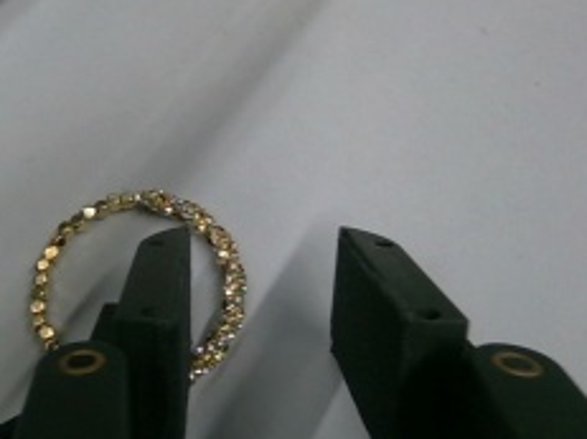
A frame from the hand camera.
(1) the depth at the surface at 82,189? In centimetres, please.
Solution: The camera is 12.3 cm from the surface at 82,189.
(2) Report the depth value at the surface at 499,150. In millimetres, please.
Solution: The camera is 148 mm from the surface at 499,150.
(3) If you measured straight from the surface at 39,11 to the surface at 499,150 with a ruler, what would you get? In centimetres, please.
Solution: Somewhere around 12.6 cm.
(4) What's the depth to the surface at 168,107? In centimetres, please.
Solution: About 13.6 cm from the camera.
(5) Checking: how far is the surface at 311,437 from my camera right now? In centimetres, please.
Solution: Maybe 11.0 cm.
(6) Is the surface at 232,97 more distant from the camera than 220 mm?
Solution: No
